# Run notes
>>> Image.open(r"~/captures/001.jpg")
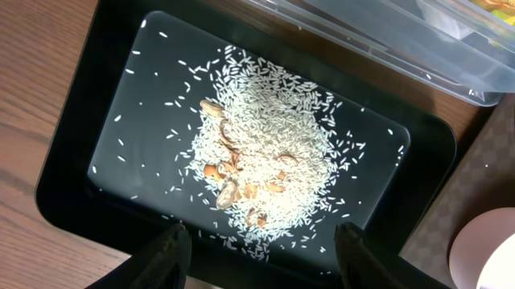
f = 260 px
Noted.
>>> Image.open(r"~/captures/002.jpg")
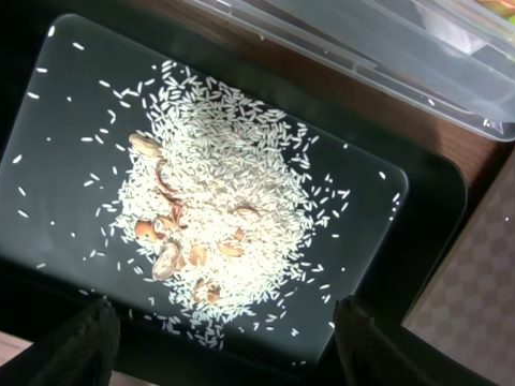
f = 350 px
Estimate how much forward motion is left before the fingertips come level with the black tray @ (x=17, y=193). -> 121 mm
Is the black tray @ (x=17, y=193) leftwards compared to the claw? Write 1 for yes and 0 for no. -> 1
